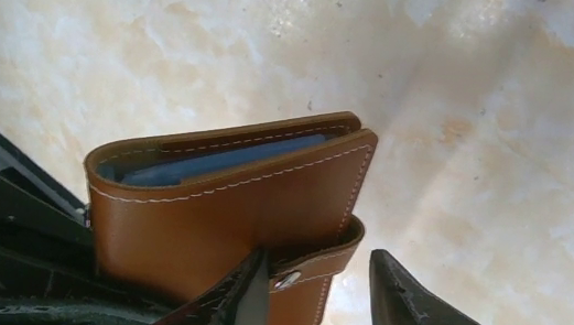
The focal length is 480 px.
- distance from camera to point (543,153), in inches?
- 7 in
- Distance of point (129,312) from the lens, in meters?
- 0.13 m
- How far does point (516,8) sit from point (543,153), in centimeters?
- 6 cm
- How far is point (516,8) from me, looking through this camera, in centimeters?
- 18 cm
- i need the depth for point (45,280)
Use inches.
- 4 in
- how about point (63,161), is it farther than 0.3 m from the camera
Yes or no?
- yes
